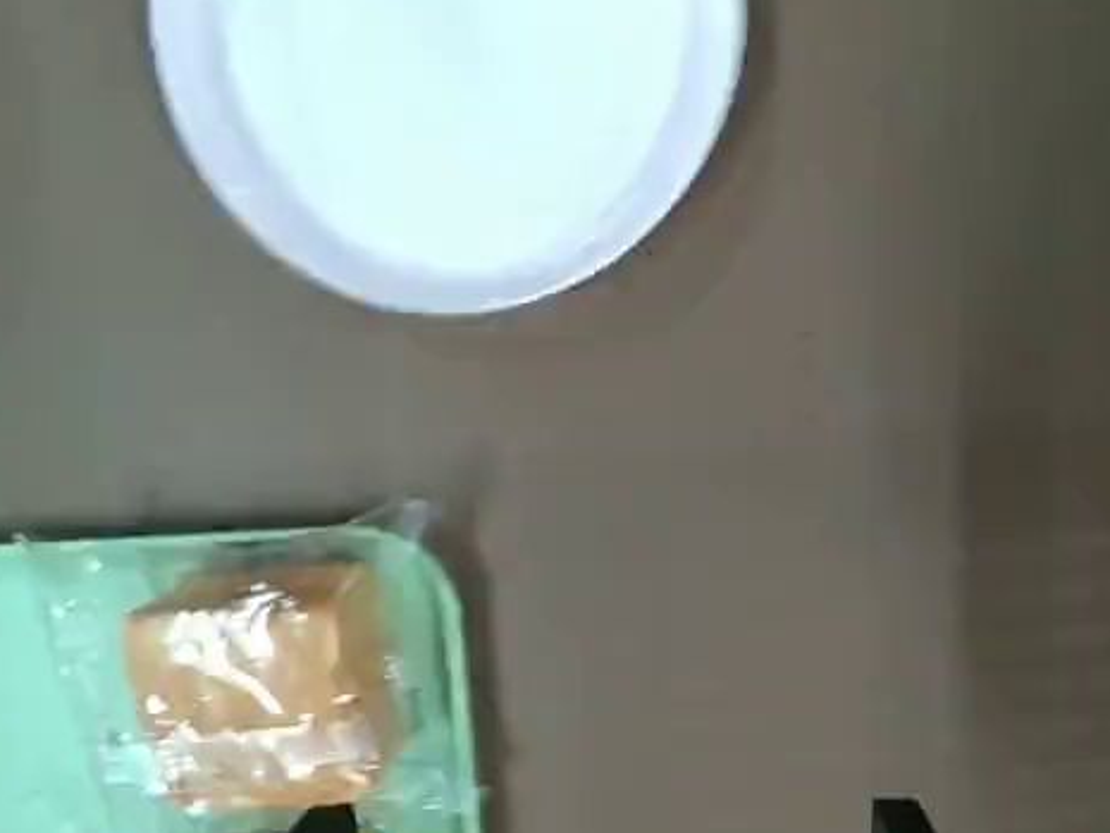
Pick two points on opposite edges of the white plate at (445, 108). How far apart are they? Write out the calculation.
Actual size ~ 17.7 cm
Edges: (170, 113), (726, 113)
Size in the image = 726 - 170 = 556 px
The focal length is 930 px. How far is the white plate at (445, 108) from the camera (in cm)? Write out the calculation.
Depth = focal length * actual size / size in the image = 930 * 17.7 / 556 = 29.6 cm
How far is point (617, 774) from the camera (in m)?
0.34
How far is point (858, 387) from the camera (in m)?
0.32
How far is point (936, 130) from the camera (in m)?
0.30
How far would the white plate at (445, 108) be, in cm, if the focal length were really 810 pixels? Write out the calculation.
Depth = focal length * actual size / size in the image = 810 * 17.7 / 556 = 25.8 cm
